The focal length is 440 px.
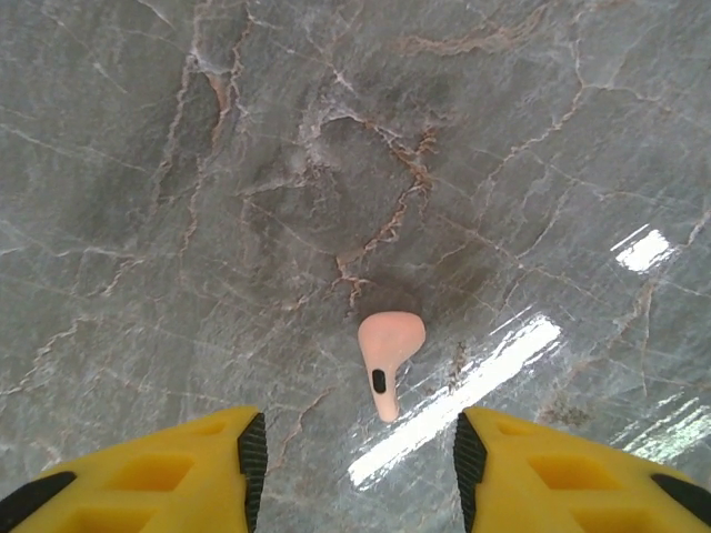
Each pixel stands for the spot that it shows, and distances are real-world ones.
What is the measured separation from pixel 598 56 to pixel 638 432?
3.91 inches

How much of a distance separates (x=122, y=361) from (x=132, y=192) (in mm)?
48

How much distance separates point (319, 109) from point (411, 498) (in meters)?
0.113

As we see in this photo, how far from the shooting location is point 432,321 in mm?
112

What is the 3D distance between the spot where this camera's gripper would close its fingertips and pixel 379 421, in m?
0.031

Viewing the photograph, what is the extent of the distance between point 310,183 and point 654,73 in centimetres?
7.9

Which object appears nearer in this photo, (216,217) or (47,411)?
(216,217)

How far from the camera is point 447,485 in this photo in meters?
0.128

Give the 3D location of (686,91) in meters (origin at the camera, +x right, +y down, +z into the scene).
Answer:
(0.071, -0.037, 0.093)

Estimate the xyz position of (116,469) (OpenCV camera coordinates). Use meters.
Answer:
(-0.037, 0.031, 0.065)

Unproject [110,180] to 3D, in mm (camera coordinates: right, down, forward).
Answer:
(-61, -20, 105)

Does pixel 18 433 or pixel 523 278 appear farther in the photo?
pixel 18 433

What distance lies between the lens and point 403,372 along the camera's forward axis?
117mm

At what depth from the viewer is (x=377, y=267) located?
10.9 cm

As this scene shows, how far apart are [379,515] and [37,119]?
14.2 centimetres

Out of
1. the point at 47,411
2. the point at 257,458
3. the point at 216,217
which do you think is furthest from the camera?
the point at 47,411

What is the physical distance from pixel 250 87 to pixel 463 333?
79 millimetres

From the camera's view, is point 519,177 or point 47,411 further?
point 47,411

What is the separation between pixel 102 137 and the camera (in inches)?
4.02

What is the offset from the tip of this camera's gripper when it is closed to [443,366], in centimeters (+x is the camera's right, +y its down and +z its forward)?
(2.2, -0.7, 2.3)

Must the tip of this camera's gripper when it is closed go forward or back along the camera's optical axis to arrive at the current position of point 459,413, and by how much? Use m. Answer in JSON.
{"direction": "forward", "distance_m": 0.027}

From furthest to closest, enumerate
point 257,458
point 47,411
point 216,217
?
point 47,411
point 216,217
point 257,458

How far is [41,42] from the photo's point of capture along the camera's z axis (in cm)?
9.6

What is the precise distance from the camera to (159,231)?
10.9 cm

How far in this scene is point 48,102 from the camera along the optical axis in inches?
3.95

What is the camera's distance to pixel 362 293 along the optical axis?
11.1 centimetres

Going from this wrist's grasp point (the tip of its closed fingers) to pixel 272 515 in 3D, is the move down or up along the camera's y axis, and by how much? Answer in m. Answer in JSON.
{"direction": "down", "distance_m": 0.044}
